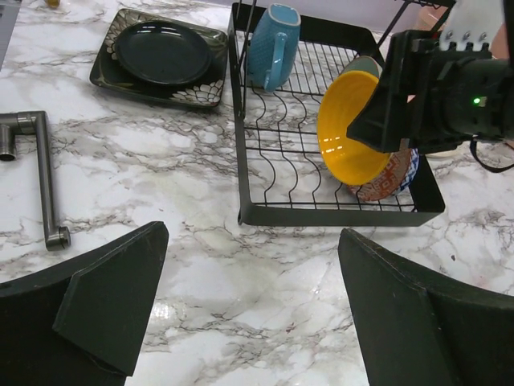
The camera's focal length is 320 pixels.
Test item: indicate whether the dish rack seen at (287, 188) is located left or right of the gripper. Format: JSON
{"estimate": "right"}
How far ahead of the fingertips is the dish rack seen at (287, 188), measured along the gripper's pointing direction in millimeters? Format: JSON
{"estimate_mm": 230}
